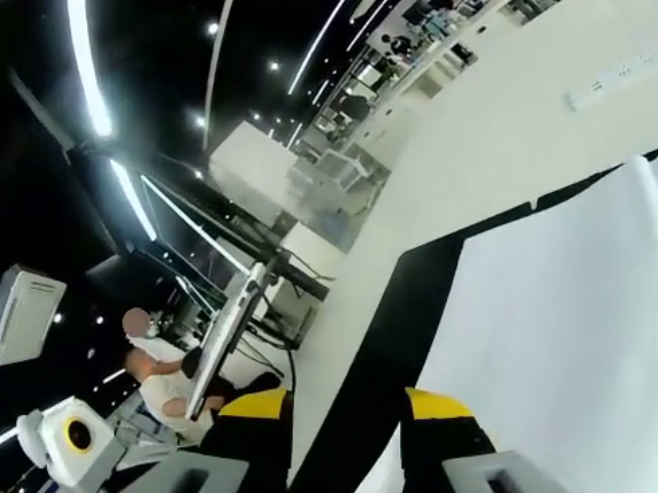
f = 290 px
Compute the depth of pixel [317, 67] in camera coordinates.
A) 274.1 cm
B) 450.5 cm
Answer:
B) 450.5 cm
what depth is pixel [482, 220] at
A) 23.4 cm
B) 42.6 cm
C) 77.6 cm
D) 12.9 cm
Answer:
A) 23.4 cm
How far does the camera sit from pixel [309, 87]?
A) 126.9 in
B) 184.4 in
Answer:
B) 184.4 in
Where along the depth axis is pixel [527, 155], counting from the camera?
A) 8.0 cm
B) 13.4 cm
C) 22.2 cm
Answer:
C) 22.2 cm
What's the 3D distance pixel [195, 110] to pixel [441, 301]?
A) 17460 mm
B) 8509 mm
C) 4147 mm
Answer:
C) 4147 mm
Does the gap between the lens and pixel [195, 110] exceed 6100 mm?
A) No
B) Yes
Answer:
A) No
